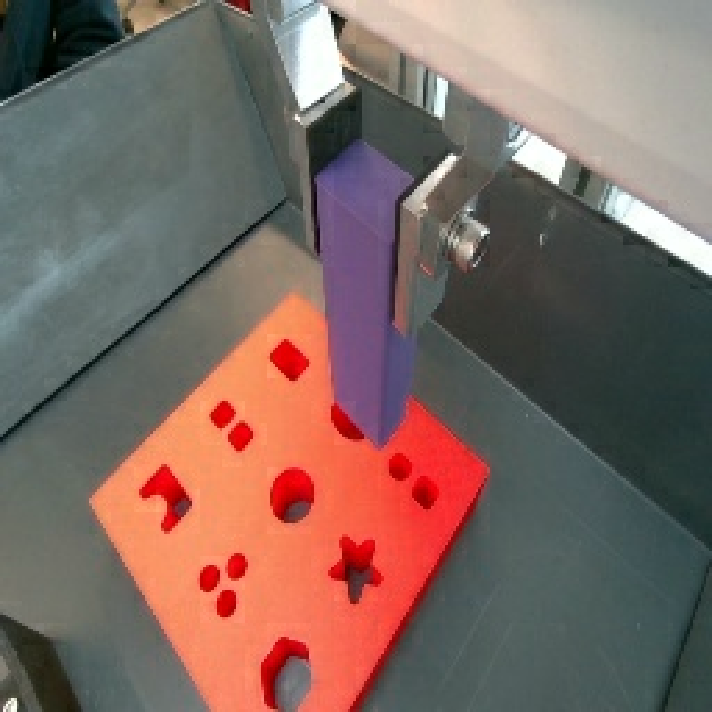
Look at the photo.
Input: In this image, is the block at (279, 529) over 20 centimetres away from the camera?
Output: yes
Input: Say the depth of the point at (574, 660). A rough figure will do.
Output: Around 32 centimetres.
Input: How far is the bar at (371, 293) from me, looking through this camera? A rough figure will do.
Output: 14 centimetres from the camera.
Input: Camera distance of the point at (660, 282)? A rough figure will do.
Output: Depth: 32 centimetres.
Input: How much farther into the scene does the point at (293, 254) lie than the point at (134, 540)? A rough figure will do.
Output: I'd say 21 centimetres.
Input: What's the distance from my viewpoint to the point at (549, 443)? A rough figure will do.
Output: It's 41 centimetres away.
